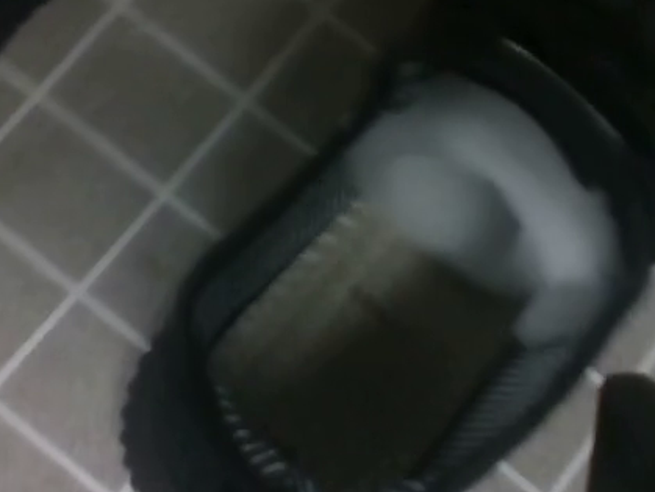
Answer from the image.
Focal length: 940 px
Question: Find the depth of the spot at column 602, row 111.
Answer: About 211 mm.

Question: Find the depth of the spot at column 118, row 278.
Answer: About 277 mm.

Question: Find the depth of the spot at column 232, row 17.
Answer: About 299 mm.

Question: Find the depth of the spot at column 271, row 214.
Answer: About 212 mm.

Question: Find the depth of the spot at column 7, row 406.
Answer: About 266 mm.

